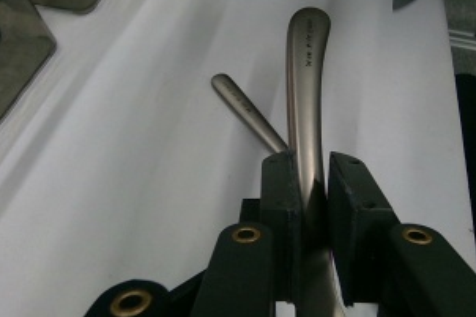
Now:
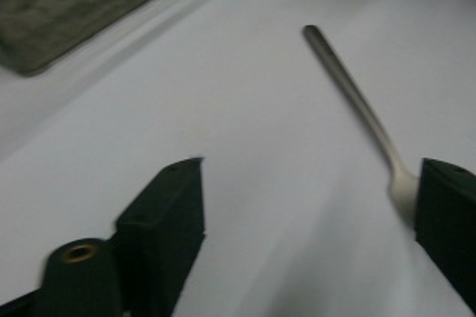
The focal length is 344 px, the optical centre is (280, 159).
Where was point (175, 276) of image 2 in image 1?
on the gripper
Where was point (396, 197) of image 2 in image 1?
hidden
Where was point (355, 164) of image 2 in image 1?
hidden
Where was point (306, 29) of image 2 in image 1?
[214, 78]
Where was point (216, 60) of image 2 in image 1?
[125, 157]
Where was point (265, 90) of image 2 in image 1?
[191, 180]
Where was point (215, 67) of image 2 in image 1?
[126, 166]
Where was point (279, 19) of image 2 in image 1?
[182, 74]
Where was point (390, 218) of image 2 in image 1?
hidden
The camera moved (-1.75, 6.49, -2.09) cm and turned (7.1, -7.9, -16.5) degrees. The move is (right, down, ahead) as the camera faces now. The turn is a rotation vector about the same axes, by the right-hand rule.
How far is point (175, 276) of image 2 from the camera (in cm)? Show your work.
Same point in image 1: it moves with the camera, so can't triangulate
Estimated depth ≈ 7.5 cm
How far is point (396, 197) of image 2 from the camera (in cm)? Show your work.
Same point in image 1: hidden, so can't triangulate
Estimated depth ≈ 16.7 cm
